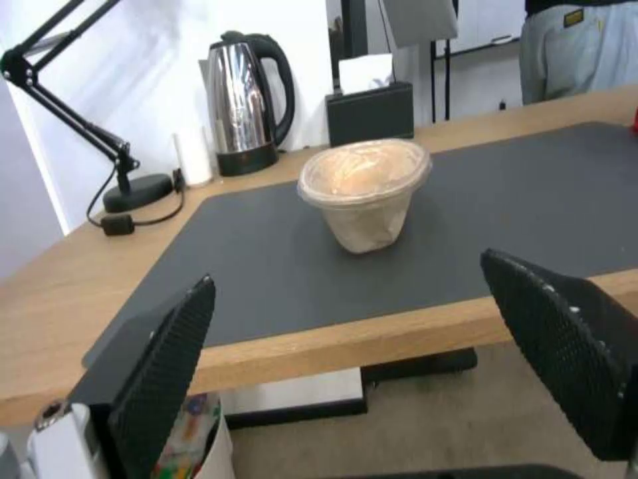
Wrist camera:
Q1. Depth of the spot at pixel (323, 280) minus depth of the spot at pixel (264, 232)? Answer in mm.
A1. About -125 millimetres.

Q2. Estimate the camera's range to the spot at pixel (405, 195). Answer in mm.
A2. About 303 millimetres.

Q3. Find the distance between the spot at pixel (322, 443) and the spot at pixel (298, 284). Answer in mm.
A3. About 974 millimetres.

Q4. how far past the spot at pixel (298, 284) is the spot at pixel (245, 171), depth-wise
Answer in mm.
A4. About 410 millimetres.

